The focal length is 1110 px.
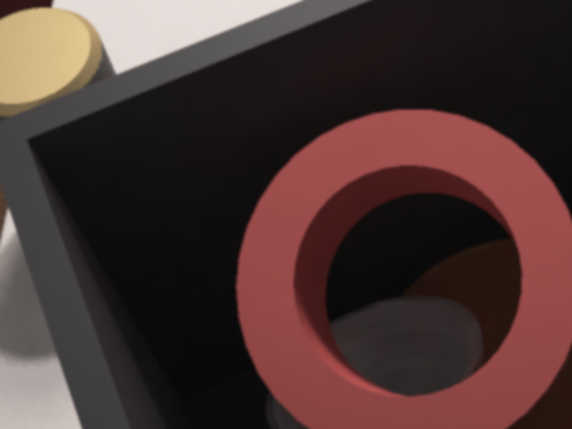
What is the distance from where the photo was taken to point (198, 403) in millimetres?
551

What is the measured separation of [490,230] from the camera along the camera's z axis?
54.8 cm

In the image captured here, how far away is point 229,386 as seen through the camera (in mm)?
554

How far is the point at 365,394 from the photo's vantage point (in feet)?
1.184

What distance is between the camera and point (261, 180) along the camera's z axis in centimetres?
44.0

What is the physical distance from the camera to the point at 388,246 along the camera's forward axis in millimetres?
519

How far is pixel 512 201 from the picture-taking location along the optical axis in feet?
1.178

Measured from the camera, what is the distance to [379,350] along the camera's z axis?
1.586 feet

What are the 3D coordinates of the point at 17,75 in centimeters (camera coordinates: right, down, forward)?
(-12.2, -6.4, 52.3)

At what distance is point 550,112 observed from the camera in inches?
19.13
